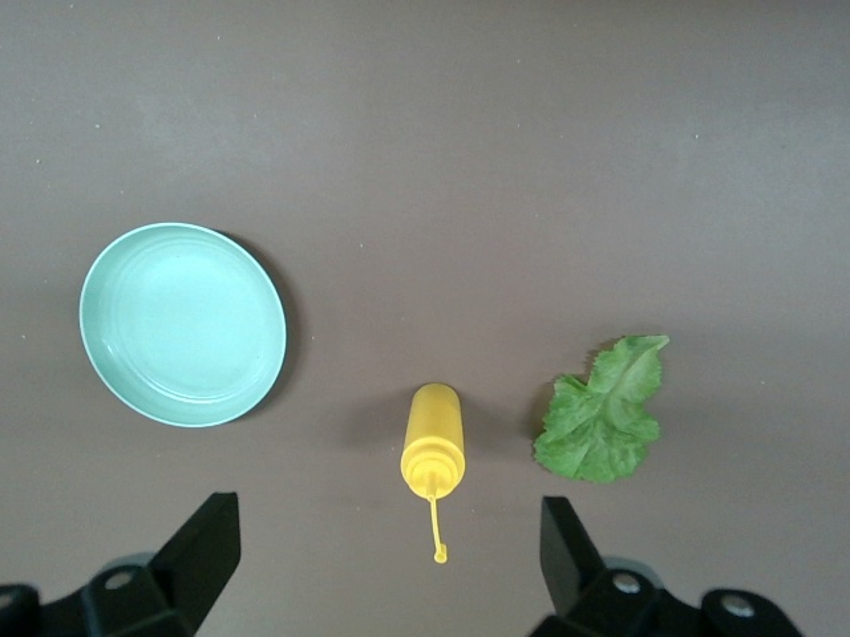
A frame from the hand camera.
Between the yellow squeeze bottle and the green lettuce leaf, which object is the farther one from the gripper's fingertips?
Options: the green lettuce leaf | the yellow squeeze bottle
the green lettuce leaf
To place the mint green plate near (x=183, y=324) at the yellow squeeze bottle, which direction across the image would it travel, left or right?
Options: left | right
right
Toward the yellow squeeze bottle, does the mint green plate near (x=183, y=324) need to move up or down in the image?
Options: down | up
down
would the mint green plate near (x=183, y=324) travel farther from the camera or closer to it on its way to the yellow squeeze bottle?
Options: farther | closer
closer
